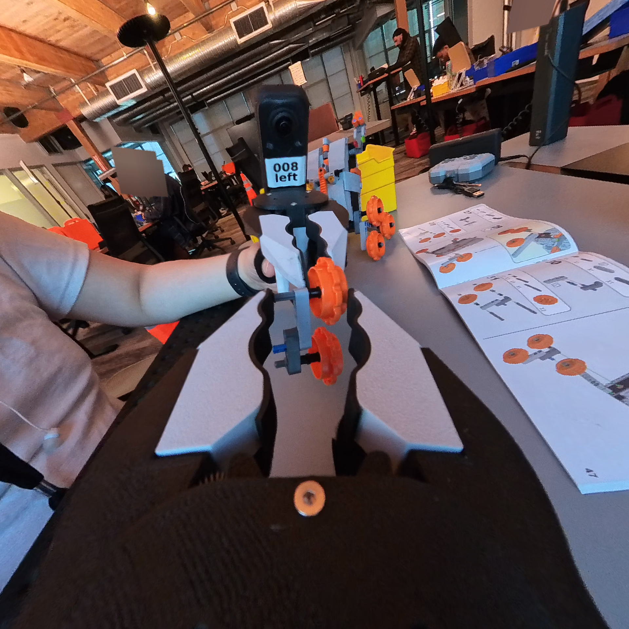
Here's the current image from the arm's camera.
<question>Estimate depth: the spot at [107, 603]. I need it in mm.</question>
<answer>about 39 mm</answer>
<question>What depth does the camera see the spot at [613, 417] at in mm?</question>
<answer>about 139 mm</answer>
<question>What's the camera-distance offset of the spot at [598, 55] beyond the spot at [292, 339] in mm?</question>
<answer>about 1286 mm</answer>
<question>From where this photo was taken, how far away is the spot at [294, 460] in mm?</question>
<answer>about 183 mm</answer>
<question>quick q: the spot at [43, 85] under 8000 mm from the cam? Reply YES or NO.</question>
<answer>YES</answer>
